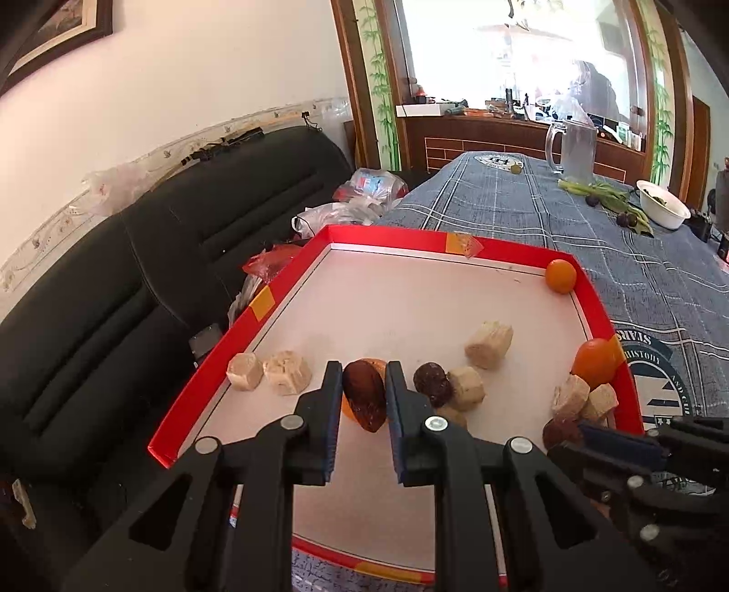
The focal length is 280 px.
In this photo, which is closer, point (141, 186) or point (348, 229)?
point (348, 229)

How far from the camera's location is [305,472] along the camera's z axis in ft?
0.214

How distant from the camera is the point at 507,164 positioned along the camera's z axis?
53.3 centimetres

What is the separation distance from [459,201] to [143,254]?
2.518ft

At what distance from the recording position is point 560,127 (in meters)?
0.362

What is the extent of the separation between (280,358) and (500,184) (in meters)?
0.486

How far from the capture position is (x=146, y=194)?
62.9 centimetres

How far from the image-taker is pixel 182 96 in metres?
0.682

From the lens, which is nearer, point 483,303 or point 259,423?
point 259,423

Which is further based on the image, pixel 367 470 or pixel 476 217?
pixel 476 217

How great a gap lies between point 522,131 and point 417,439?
49.34 inches

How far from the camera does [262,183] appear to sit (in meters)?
0.886

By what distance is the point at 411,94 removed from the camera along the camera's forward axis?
112.5cm

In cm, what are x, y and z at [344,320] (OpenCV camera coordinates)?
(-1.3, 1.5, 21.1)

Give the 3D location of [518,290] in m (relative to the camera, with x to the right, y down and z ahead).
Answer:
(0.138, -0.009, 0.218)

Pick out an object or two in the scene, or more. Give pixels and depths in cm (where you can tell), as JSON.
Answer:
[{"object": "dark red date", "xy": [363, 395], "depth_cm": 11.0}, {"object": "glass jug", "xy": [577, 146]}, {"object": "red-rimmed tray", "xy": [292, 292], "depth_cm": 23.6}, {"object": "white bowl", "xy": [663, 210]}, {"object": "black sofa", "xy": [137, 273], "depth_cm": 57.3}]

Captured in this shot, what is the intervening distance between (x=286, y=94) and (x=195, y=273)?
103.1cm

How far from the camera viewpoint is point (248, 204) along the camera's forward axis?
84.5 cm
